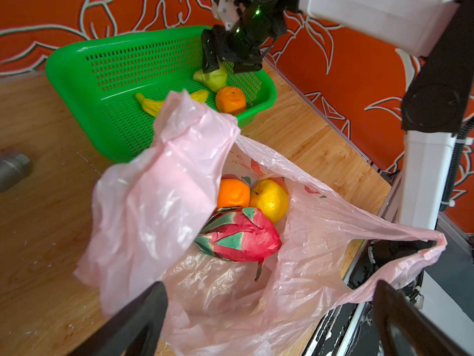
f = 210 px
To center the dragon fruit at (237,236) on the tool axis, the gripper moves 4.6 cm to the left and 14.3 cm down.
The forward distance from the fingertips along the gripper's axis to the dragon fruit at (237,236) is 19.1 cm.
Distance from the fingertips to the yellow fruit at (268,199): 29.6 cm.
